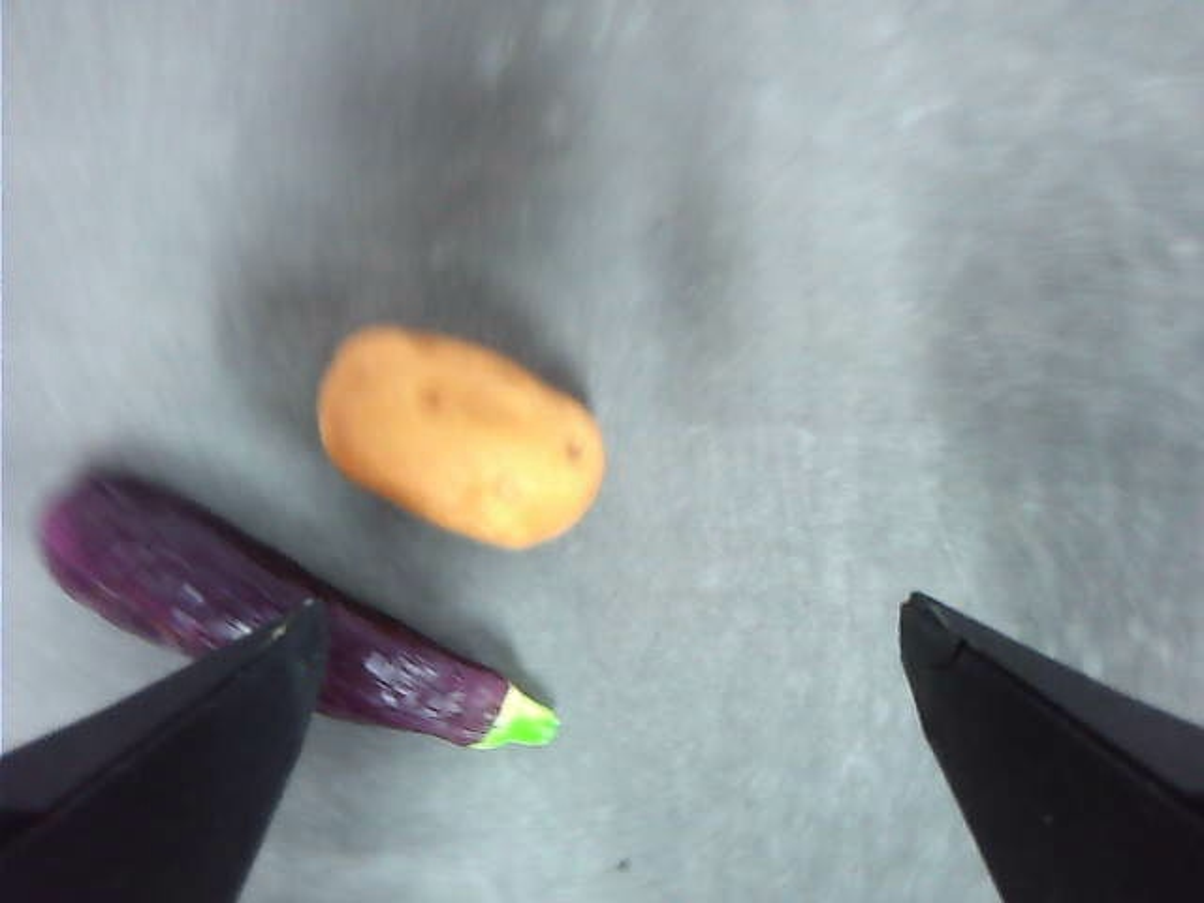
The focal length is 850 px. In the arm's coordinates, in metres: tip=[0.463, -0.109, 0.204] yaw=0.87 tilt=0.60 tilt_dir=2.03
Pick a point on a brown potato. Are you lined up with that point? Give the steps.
Brown potato: pixel (433, 418)
Where the gripper would land, going straight down: (485, 621)
Offset right in the image ≈ -0.023 m
Offset up in the image ≈ 0.061 m
Image right, in the arm's axes = (cos(yaw), sin(yaw)) = (cos(0.87), sin(0.87)) = (0.645, 0.764)
Image up, in the arm's axes = (-sin(yaw), cos(yaw)) = (-0.764, 0.645)
Move = offset right × image right + offset up × image up = -0.023 × (0.645, 0.764) + 0.061 × (-0.764, 0.645) = (-0.061, 0.022) m
Goal = tip + move = (0.463, -0.109) + (-0.061, 0.022) = (0.402, -0.087) m
Length of the move = √((-0.061)² + 0.022²) = 0.065 m
Lined up (within 0.02 m)? 0.065 ≥ 0.02, so no
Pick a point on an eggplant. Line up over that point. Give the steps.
Eggplant: pixel (132, 550)
Where the gripper would land, going straight down: (485, 621)
Offset right in the image ≈ -0.105 m
Offset up in the image ≈ 0.022 m
Image right, in the arm's axes = (cos(yaw), sin(yaw)) = (cos(0.87), sin(0.87)) = (0.645, 0.764)
Image up, in the arm's axes = (-sin(yaw), cos(yaw)) = (-0.764, 0.645)
Move = offset right × image right + offset up × image up = -0.105 × (0.645, 0.764) + 0.022 × (-0.764, 0.645) = (-0.085, -0.066) m
Goal = tip + move = (0.463, -0.109) + (-0.085, -0.066) = (0.378, -0.175) m
Length of the move = √((-0.085)² + (-0.066)²) = 0.108 m
Already lined up (within 0.02 m)? 0.108 ≥ 0.02, so no
